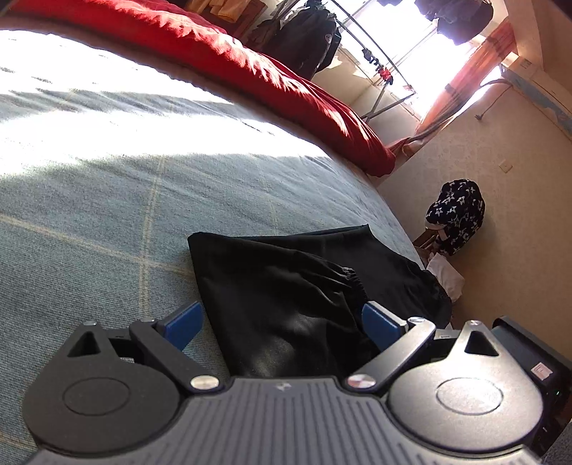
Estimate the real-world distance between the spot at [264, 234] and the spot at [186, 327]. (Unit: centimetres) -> Straight line: 20.5cm.
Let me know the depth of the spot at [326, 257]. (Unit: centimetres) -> Approximately 36.4cm.
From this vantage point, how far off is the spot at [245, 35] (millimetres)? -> Somewhere near 1502mm.
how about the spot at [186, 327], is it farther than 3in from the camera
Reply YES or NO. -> YES
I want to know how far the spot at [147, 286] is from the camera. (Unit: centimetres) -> Approximately 17.4cm.
